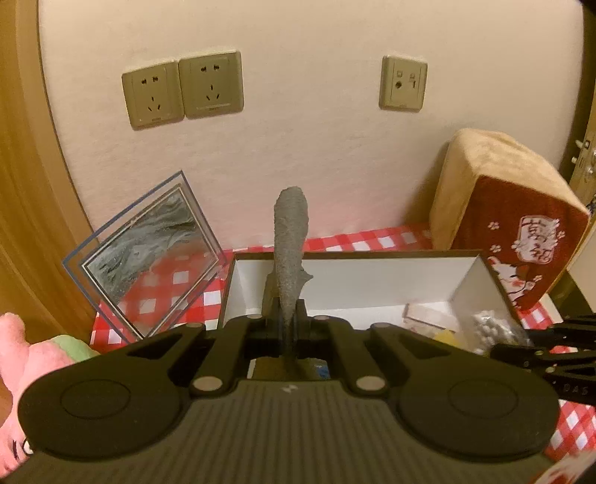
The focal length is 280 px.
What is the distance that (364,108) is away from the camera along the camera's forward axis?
0.401 meters

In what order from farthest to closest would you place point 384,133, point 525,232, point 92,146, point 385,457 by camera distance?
point 384,133 → point 92,146 → point 525,232 → point 385,457

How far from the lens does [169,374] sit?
2.44 inches

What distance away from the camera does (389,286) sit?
37.3cm

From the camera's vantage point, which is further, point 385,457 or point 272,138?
point 272,138

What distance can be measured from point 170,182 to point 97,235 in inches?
5.32

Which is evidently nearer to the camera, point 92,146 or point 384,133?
point 92,146

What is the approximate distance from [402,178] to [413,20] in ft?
0.985

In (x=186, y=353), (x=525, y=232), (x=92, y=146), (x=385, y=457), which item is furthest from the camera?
(x=92, y=146)

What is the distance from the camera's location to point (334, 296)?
1.263ft

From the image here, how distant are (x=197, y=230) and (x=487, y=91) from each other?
2.003 feet

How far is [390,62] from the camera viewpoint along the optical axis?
350 millimetres

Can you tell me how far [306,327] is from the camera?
0.339ft

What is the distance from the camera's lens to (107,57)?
26.8cm

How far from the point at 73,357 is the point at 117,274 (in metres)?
0.127

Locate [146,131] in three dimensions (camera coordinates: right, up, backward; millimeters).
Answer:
(-213, 159, -355)

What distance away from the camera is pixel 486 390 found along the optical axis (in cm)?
4.8

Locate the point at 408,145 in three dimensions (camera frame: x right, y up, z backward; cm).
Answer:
(21.5, 16.8, -45.3)

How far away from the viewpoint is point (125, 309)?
1.011 feet

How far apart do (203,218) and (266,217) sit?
11.8 cm

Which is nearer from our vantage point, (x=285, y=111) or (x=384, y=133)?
(x=285, y=111)

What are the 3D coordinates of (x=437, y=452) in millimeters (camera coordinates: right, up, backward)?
(27, -40, -35)

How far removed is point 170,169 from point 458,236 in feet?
1.457
